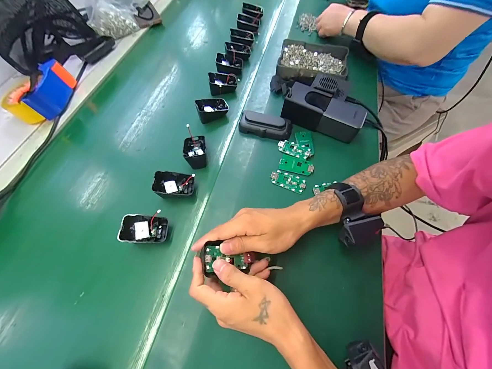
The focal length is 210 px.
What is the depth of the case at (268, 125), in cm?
44.9
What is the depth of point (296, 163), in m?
0.406
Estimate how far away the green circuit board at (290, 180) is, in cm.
39.7
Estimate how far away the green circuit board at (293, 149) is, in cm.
42.8
